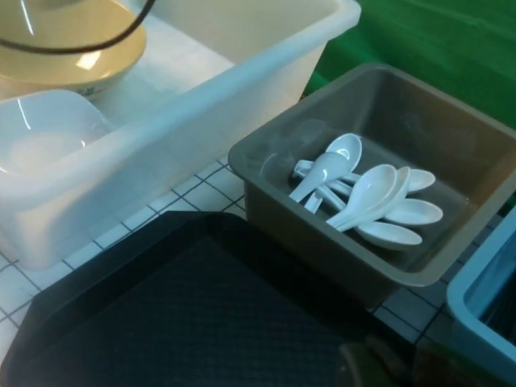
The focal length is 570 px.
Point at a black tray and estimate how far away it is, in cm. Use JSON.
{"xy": [171, 356], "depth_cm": 51.6}
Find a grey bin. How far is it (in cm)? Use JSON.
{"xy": [425, 132], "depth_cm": 69.1}
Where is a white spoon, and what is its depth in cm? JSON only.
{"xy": [372, 189], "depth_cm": 63.2}
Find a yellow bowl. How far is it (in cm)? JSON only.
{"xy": [82, 24], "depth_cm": 74.1}
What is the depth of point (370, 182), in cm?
63.6
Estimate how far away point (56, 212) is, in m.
0.50
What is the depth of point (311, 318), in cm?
55.9
